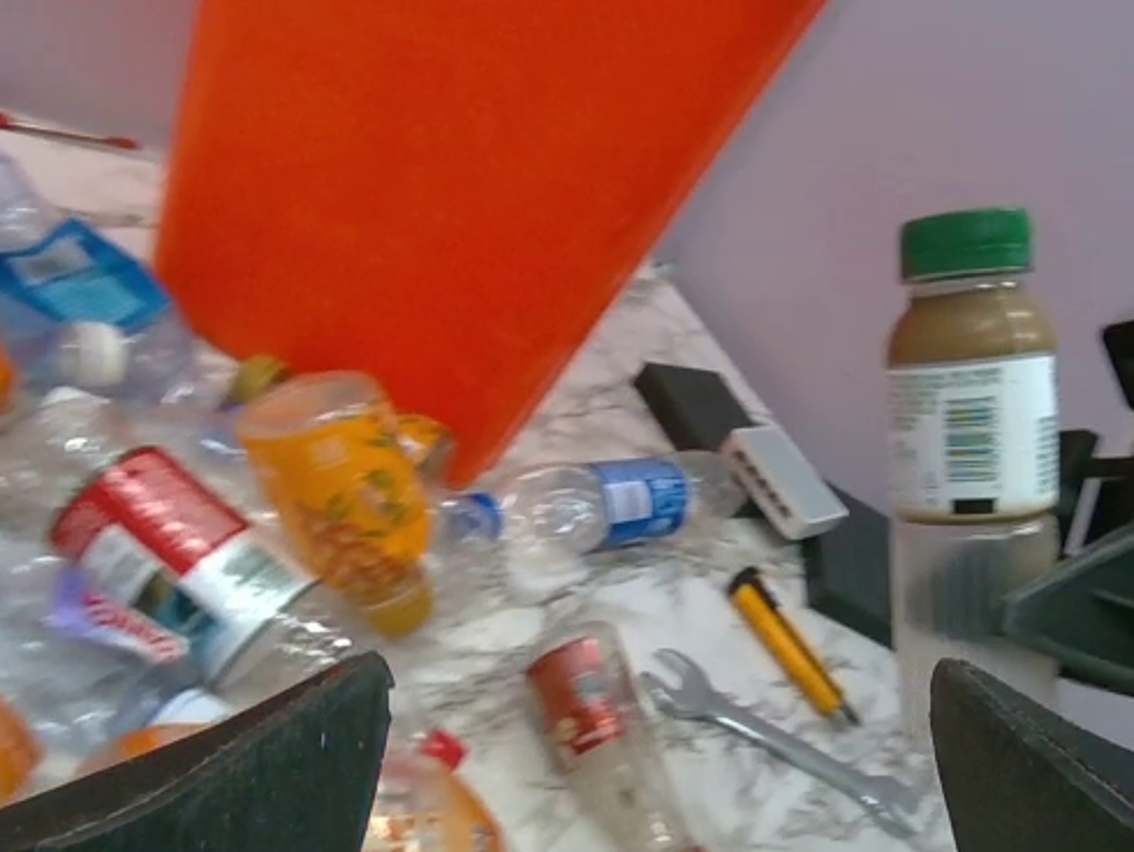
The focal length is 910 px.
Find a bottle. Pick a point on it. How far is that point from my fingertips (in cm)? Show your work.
Where the fingertips would meet: at (658, 680), depth ≈ 14.9 cm
Bottle: at (973, 350), depth ≈ 27.5 cm
Forward = object depth - fingertip depth = 27.5 - 14.9 = 12.6 cm
Right of the fingertips ≈ 9.0 cm
Down from the fingertips ≈ -8.4 cm
Straight-line distance = √(forward² + right² + down²) = √(12.6² + 9.0² + (-8.4)²) = 17.6 cm
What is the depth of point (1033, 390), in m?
0.274
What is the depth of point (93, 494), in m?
0.361
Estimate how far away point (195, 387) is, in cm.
47.0
